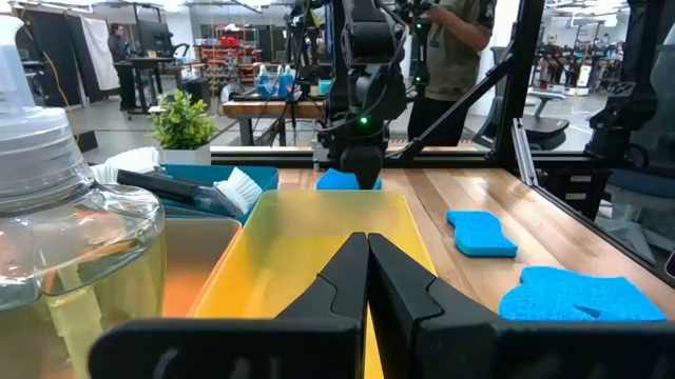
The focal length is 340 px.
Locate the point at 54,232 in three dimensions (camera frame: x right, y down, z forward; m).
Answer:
(-0.165, 0.023, 0.196)

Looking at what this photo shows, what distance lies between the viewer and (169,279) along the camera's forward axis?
1.310 ft

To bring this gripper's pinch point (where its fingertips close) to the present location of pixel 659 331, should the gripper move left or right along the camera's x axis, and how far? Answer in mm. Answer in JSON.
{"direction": "right", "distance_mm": 23}

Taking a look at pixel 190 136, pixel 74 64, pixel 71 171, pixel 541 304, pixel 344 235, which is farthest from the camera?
pixel 74 64

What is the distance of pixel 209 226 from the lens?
41.4 cm

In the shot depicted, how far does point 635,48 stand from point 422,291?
1.046 meters

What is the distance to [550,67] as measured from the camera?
3.746m

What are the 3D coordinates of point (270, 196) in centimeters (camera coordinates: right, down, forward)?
(-9.5, 0.6, 46.5)

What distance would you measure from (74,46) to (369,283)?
4.835 meters

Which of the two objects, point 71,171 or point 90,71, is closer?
point 71,171

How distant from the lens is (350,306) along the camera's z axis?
6.1cm

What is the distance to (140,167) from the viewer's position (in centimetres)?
55.6

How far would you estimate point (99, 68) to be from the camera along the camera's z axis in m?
3.846

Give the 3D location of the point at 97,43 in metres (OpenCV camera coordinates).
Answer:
(-2.715, -1.665, 3.779)

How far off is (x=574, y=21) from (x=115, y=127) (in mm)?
5029

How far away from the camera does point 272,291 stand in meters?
0.387

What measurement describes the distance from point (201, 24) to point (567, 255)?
450.4cm

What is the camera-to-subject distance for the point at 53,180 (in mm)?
201

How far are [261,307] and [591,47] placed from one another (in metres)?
4.504

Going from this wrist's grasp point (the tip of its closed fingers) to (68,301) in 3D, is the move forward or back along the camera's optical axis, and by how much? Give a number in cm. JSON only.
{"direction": "forward", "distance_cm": 8.0}

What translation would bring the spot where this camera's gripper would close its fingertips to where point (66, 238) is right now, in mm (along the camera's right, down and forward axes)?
(-169, 8, 87)

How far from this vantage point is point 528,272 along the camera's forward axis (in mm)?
393

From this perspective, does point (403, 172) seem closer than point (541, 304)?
No

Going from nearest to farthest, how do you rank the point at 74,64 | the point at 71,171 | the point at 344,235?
the point at 71,171
the point at 344,235
the point at 74,64

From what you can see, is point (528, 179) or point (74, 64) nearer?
point (528, 179)

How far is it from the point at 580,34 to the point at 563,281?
14.166 ft

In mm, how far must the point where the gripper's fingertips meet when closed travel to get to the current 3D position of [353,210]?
367
